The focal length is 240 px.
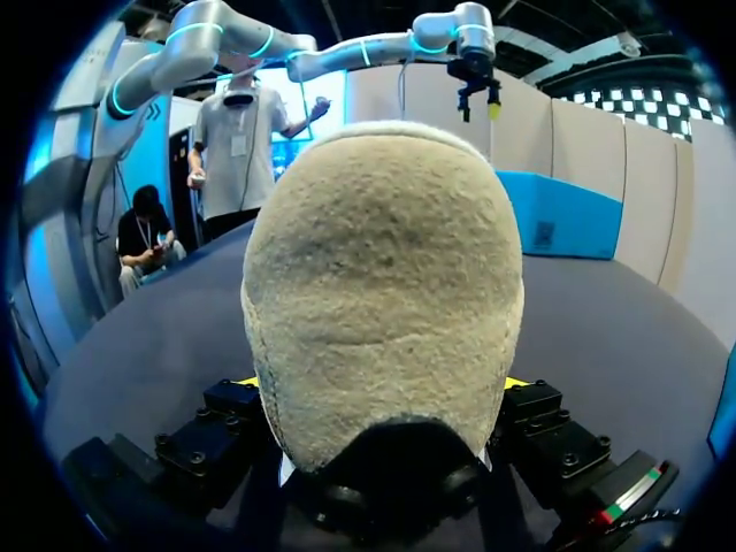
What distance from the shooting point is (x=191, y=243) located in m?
2.019

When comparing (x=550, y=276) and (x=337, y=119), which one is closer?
(x=550, y=276)

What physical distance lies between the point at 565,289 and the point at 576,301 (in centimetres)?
3.3

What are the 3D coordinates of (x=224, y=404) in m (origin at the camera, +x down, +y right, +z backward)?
(0.042, -0.055, -0.063)

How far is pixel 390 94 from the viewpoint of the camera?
4.885 ft

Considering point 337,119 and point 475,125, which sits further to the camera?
point 337,119

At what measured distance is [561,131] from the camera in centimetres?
145.3

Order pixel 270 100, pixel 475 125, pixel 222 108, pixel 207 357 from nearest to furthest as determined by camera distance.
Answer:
pixel 207 357 → pixel 222 108 → pixel 270 100 → pixel 475 125

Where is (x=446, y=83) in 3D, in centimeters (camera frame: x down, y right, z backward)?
(-153.0, 48.2, -134.2)

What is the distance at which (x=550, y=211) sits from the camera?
0.331 meters

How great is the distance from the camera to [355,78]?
4.877 ft

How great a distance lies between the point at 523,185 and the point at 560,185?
0.071 m

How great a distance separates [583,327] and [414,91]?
6.493 feet

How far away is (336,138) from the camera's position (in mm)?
51

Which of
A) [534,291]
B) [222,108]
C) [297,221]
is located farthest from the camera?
[222,108]

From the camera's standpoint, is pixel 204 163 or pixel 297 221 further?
pixel 204 163

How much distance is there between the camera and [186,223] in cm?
190.3

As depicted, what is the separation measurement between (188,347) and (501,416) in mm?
220

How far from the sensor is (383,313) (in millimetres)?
51

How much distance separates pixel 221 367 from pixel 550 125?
8.527ft

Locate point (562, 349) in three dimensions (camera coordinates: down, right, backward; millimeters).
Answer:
(54, 146, -152)

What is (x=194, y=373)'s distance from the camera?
0.414 feet

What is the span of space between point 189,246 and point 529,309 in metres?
2.894
